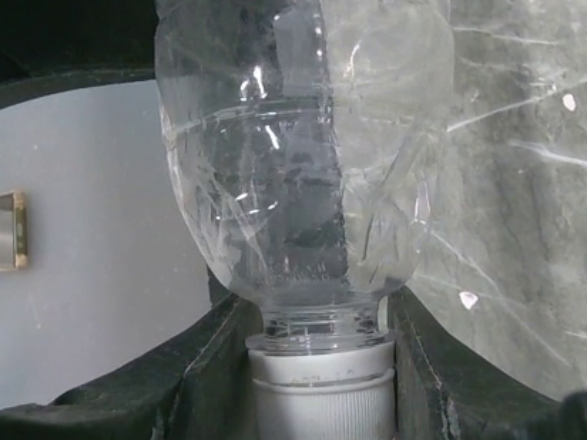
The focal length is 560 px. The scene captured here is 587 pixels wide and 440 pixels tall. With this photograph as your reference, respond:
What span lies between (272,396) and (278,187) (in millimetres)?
41

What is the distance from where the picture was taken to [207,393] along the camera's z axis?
0.091 meters

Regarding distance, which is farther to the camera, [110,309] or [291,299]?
[110,309]

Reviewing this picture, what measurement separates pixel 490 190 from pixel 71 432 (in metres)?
0.251

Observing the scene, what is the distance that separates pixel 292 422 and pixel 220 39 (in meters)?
0.075

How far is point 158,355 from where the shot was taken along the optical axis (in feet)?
0.321

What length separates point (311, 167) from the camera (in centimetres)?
10.2

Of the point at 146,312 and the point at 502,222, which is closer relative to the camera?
the point at 502,222

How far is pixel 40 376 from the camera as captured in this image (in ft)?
1.846

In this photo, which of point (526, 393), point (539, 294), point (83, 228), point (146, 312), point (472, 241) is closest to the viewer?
point (526, 393)

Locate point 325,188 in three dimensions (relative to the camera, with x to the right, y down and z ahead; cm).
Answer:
(0.6, -0.6, 10.2)

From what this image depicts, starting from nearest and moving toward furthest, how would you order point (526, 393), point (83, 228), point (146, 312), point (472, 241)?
point (526, 393), point (472, 241), point (146, 312), point (83, 228)

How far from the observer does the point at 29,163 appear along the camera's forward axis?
0.580 meters

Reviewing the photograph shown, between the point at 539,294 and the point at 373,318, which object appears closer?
the point at 373,318

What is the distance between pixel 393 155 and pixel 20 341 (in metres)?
0.586

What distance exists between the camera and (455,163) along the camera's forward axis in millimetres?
283

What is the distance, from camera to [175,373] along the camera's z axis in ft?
0.289

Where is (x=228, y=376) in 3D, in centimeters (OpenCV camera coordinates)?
(-1.2, 2.9, 10.6)

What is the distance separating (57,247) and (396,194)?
0.499 m

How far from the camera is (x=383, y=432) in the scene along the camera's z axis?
4.36 inches

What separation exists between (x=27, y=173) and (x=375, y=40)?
21.85 inches

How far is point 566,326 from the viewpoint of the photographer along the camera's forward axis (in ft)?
0.805

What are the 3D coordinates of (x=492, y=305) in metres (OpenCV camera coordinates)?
(0.098, 0.042, 0.269)
